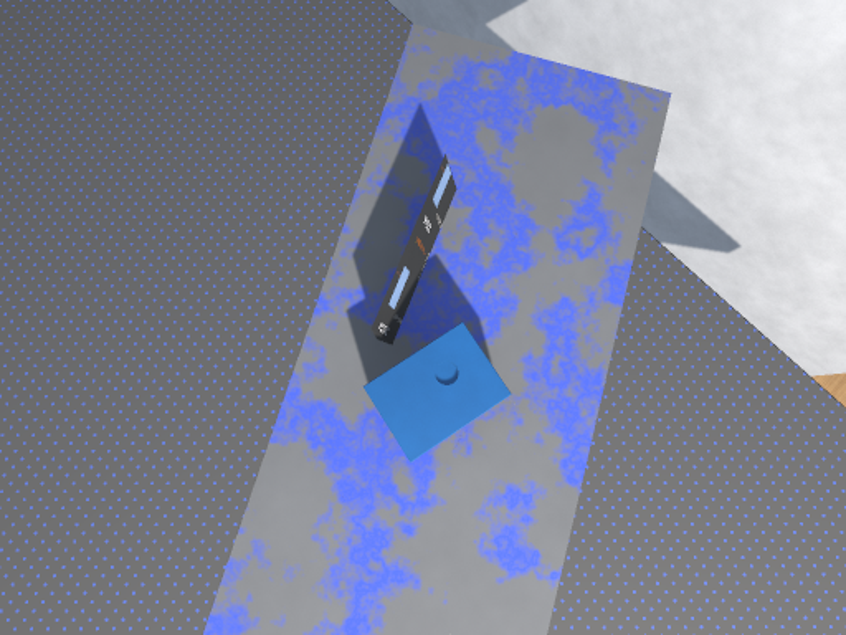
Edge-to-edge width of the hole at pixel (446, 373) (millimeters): 16mm
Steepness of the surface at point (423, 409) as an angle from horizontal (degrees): 0°
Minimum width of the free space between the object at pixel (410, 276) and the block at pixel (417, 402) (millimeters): 19mm
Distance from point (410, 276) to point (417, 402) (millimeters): 98mm
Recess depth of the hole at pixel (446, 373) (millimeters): 3mm
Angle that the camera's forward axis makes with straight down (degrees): 11°
